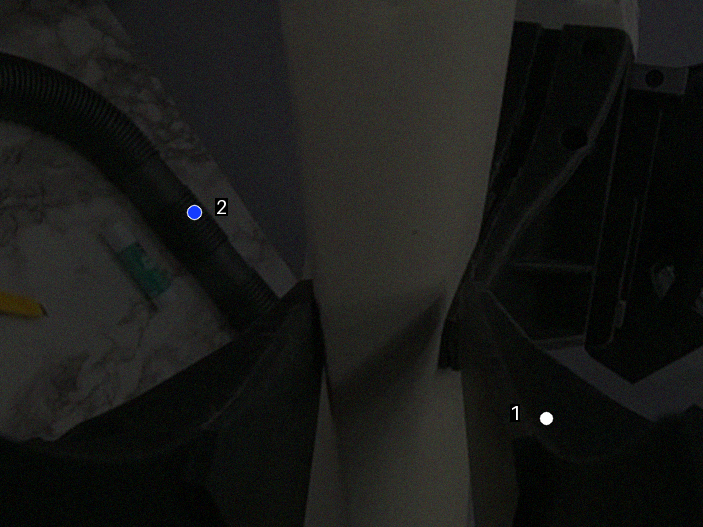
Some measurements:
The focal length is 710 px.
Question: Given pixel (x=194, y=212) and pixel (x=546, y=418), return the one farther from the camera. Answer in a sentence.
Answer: Pixel (x=194, y=212) is further.

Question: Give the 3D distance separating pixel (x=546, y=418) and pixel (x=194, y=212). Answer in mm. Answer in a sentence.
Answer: That's roughly 592 mm.

